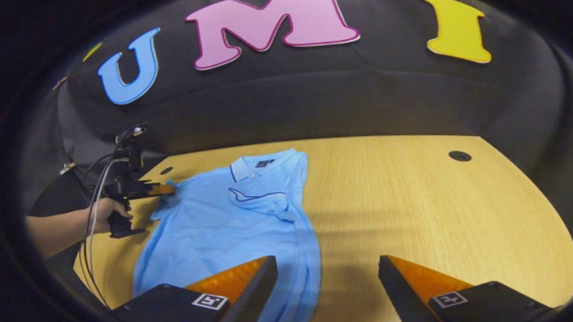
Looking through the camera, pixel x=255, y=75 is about 0.430 m away.
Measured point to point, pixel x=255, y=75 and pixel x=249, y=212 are 0.357 m apart.
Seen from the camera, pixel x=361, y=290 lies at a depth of 0.153 m.
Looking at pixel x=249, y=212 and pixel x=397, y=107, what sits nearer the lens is pixel x=249, y=212.
